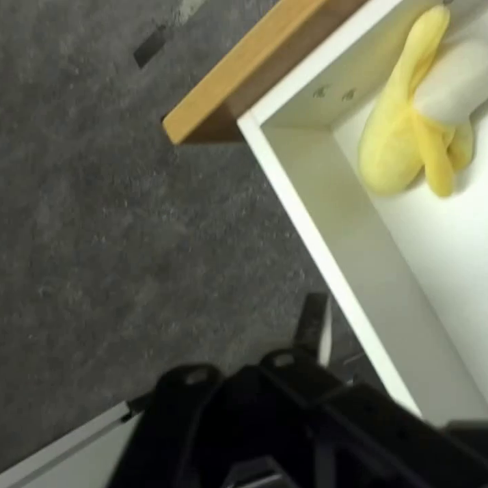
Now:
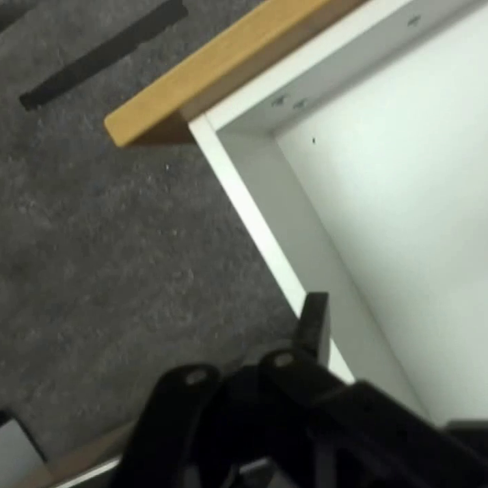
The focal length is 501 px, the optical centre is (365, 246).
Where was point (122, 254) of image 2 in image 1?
[244, 255]
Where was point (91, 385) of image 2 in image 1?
hidden
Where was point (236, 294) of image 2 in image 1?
hidden
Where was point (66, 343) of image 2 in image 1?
[200, 335]
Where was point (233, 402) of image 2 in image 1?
on the gripper
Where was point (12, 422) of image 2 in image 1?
hidden
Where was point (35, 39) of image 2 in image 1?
[171, 67]
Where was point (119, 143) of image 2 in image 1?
[174, 141]
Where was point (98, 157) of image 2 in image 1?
[222, 167]
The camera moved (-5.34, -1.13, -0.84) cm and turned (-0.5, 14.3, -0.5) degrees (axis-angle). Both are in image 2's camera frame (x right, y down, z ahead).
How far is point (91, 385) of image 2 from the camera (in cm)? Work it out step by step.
Same point in image 1: hidden, so can't triangulate
Estimated depth ≈ 139.1 cm
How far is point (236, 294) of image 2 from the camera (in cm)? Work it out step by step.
Same point in image 1: hidden, so can't triangulate
Estimated depth ≈ 125.0 cm
